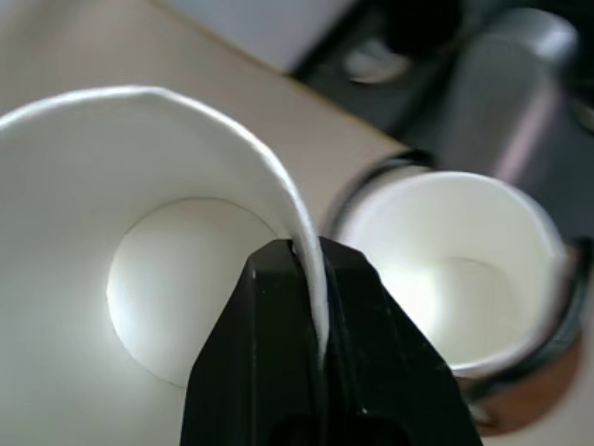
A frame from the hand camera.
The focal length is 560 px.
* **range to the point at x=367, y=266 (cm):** 7.7
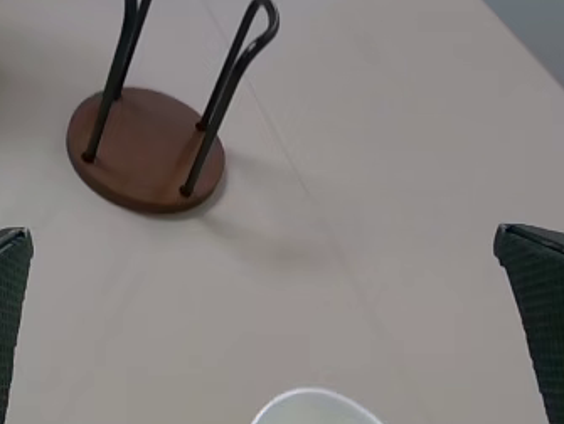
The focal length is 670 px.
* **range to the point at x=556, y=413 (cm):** 9.6
